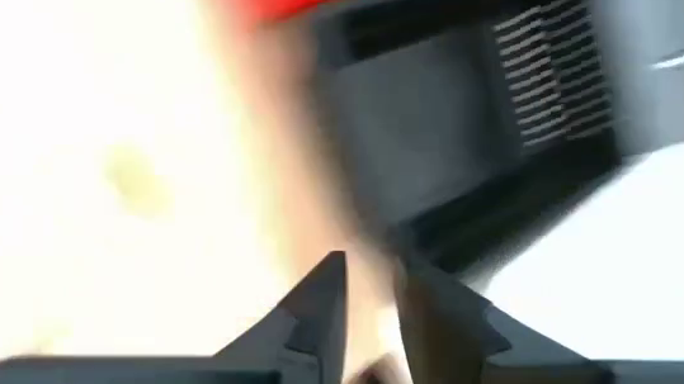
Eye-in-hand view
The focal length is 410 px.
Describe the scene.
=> A blurry view from a gripper shows a dark, box-like object with a row of pale slats or lines at one end. The left side is washed out by bright light, and there is a bit of red at the top edge. The gripper's two dark fingers reach in from the bottom.
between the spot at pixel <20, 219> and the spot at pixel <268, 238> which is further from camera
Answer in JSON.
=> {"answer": "spot at pixel <268, 238>"}
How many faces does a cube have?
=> A cube has six faces.
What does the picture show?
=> It shows a blurred, tilted close-up of a dark box-like object beside a very bright surface, seen from above a gripper.
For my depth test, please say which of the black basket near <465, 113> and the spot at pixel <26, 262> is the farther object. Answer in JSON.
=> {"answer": "black basket near <465, 113>"}
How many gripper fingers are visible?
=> Two gripper fingers are visible.
